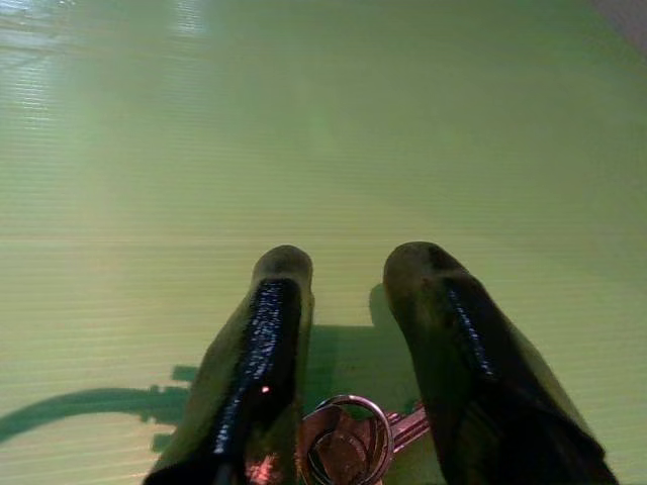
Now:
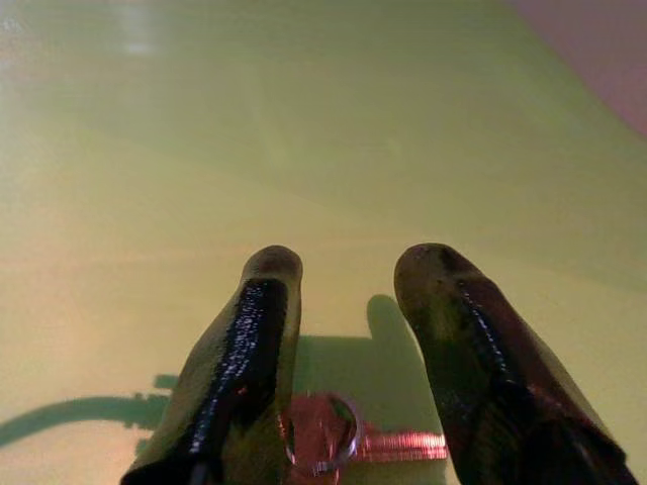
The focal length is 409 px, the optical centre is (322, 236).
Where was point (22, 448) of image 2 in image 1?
[36, 432]
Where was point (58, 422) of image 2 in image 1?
[73, 409]
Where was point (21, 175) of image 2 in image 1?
[62, 151]
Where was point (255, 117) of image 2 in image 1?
[300, 102]
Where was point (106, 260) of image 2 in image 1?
[136, 243]
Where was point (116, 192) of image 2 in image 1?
[152, 173]
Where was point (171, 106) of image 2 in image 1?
[214, 87]
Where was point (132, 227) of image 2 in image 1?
[165, 211]
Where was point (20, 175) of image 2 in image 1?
[61, 151]
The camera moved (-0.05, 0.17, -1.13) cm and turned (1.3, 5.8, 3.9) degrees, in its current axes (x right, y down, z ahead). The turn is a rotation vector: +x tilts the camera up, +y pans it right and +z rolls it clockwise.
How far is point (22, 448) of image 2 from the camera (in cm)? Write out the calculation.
In image 1: (36, 432)
Lens distortion: small
With the camera's turn undone = (36, 432) rotated by (-1.3, -5.8, -3.9) degrees = (-19, 482)
Parallax in x = -19 - 22 = -41 px
Pixels from centre = -19 - 322 = -341 px
Depth = (focal length · move right - pixels from centre · move ahead) / parallax = (409 · (-0.05) - (-341) · (-1.13)) / (-41) = (-20.45 - 385.33) / (-41) = -405.78 / (-41) = 9.9 cm
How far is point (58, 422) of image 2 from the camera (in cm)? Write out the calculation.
In image 1: (73, 409)
Lens distortion: small
With the camera's turn undone = (73, 409) rotated by (-1.3, -5.8, -3.9) degrees = (23, 452)
Parallax in x = 23 - 58 = -35 px
Pixels from centre = 23 - 322 = -299 px
Depth = (focal length · move right - pixels from centre · move ahead) / parallax = (409 · (-0.05) - (-299) · (-1.13)) / (-35) = (-20.45 - 337.87) / (-35) = -358.32 / (-35) = 10.2 cm
